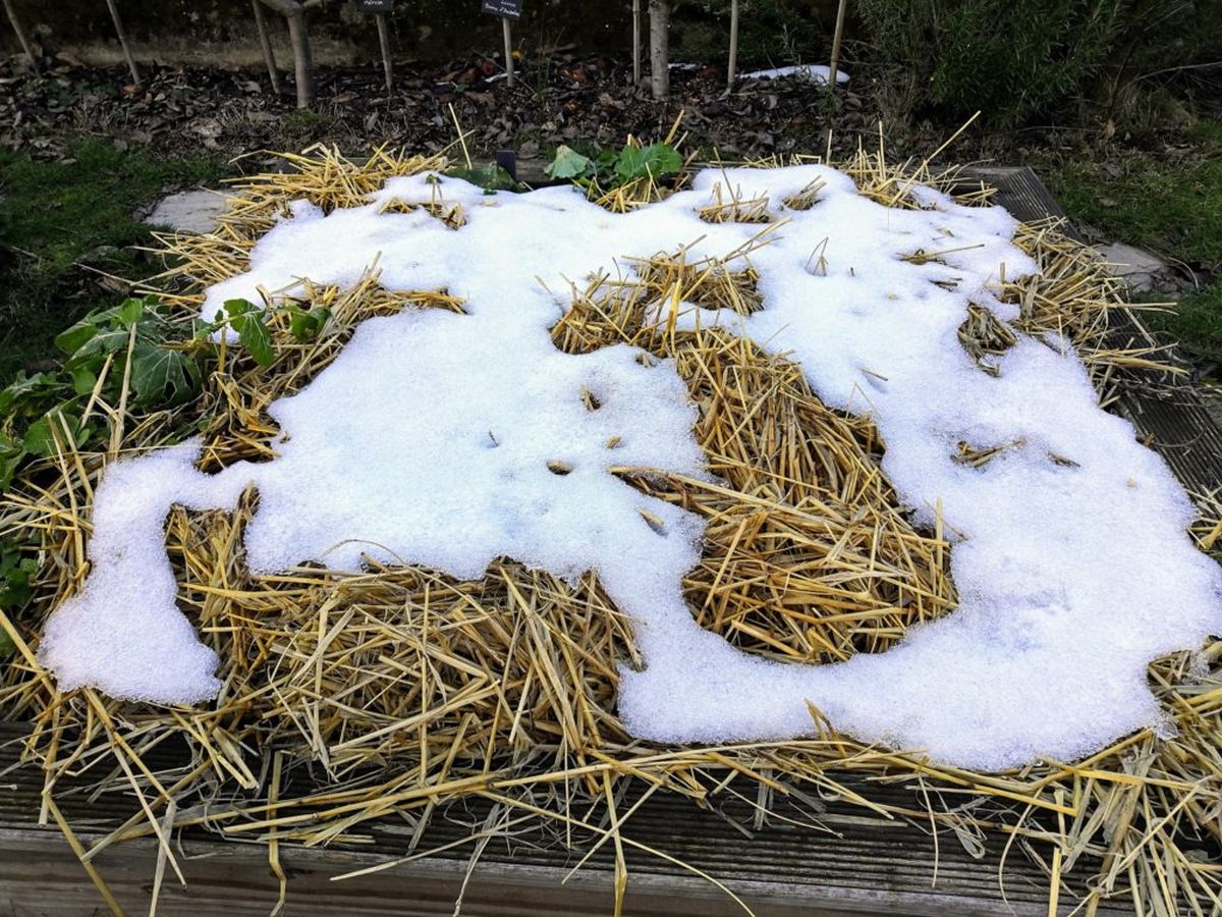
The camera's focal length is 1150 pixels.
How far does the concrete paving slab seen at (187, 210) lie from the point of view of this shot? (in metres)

Approximately 3.04 m.

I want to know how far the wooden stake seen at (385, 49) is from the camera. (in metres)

I'd estimate 3.65 m.

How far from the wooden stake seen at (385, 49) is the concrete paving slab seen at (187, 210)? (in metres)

I'd say 0.98 m.

